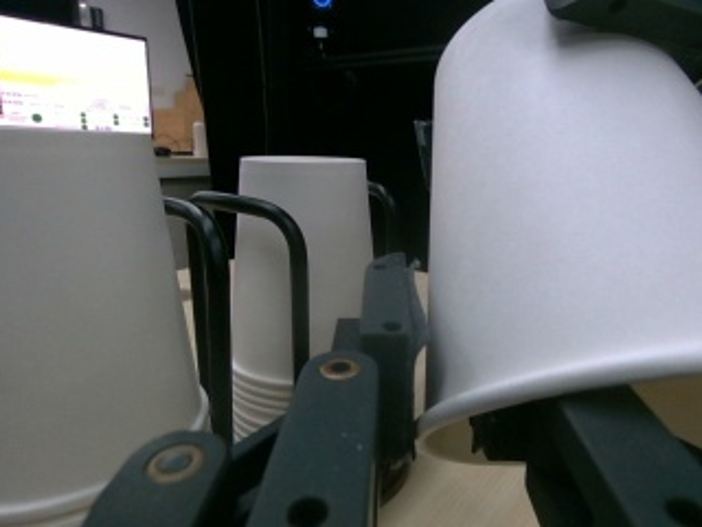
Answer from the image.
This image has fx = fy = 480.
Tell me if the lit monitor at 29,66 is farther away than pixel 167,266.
yep
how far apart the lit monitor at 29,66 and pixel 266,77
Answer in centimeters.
81.6 centimeters
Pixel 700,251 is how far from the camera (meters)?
0.060 meters
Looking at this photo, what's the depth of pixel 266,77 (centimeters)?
128.7 centimeters
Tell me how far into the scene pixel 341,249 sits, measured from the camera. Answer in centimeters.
19.9 centimeters
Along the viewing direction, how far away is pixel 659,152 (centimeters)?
6.8 centimeters
